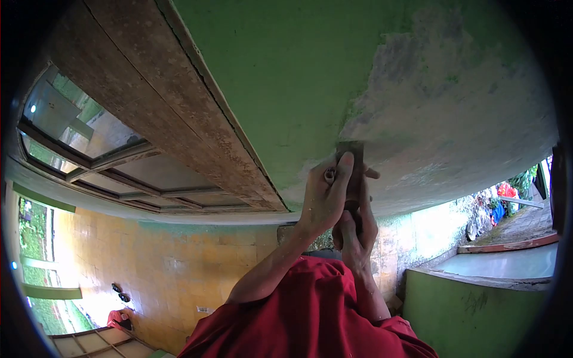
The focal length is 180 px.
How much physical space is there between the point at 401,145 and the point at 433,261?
80.77 inches

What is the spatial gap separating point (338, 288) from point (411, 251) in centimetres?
170.8

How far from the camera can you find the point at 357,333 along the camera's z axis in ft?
0.645

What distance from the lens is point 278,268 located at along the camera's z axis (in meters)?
0.283

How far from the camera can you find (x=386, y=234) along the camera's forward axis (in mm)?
1556

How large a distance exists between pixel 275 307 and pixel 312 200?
20.2cm

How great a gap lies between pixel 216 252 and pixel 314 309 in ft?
5.345

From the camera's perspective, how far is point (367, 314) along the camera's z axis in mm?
302

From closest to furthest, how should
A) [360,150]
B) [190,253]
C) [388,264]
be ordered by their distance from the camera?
[360,150], [388,264], [190,253]

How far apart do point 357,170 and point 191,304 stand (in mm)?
2109

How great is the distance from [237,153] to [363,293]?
344 mm

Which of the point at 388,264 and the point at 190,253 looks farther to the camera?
the point at 190,253

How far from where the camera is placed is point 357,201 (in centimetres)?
25.5

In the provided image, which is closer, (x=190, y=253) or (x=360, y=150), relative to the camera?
(x=360, y=150)

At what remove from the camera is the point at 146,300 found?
142.0 cm

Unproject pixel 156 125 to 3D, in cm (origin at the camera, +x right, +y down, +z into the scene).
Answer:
(-14.6, -7.1, 16.3)

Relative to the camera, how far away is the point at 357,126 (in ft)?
0.607

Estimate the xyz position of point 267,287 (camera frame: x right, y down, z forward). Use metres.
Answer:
(-0.032, 0.184, 0.302)

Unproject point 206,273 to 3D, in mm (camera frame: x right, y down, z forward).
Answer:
(-786, 860, 1586)

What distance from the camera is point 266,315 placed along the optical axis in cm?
24.9

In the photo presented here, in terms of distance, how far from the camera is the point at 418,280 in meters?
1.168

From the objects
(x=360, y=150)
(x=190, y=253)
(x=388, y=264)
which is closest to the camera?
(x=360, y=150)
